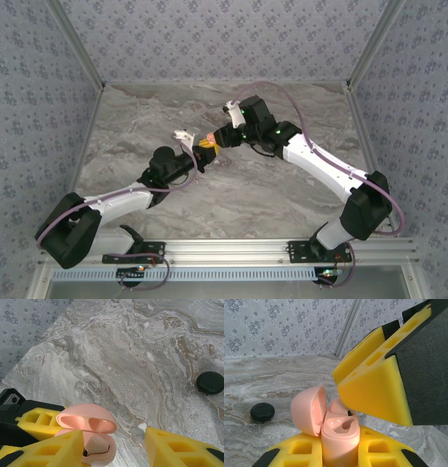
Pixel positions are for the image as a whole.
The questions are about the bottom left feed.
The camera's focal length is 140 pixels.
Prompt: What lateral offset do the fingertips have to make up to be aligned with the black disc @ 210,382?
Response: right by 196 millimetres

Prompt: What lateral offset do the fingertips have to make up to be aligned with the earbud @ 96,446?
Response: left by 13 millimetres

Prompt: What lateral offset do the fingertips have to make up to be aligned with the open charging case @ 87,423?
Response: left by 20 millimetres

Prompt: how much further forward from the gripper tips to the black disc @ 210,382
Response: approximately 177 millimetres

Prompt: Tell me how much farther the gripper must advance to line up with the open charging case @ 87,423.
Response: approximately 11 millimetres

